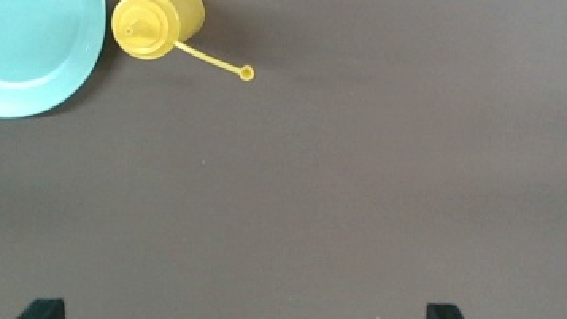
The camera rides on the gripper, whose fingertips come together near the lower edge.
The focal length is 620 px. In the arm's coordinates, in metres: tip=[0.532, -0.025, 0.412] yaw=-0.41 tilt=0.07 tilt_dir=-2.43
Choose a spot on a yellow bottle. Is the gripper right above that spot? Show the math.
Yellow bottle: pixel (154, 19)
Where the gripper would land: (288, 79)
Offset right in the picture ≈ -0.086 m
Offset up in the picture ≈ 0.064 m
Picture right, in the arm's axes = (cos(yaw), sin(yaw)) = (cos(-0.41), sin(-0.41)) = (0.917, -0.399)
Picture up, in the arm's axes = (-sin(yaw), cos(yaw)) = (0.399, 0.917)
Move = offset right × picture right + offset up × picture up = -0.086 × (0.917, -0.399) + 0.064 × (0.399, 0.917) = (-0.053, 0.093) m
New position = tip + move = (0.532, -0.025) + (-0.053, 0.093) = (0.479, 0.068) m
Distance to move = √((-0.053)² + 0.093²) = 0.107 m
Lined up (within 0.02 m)? 0.107 ≥ 0.02, so no
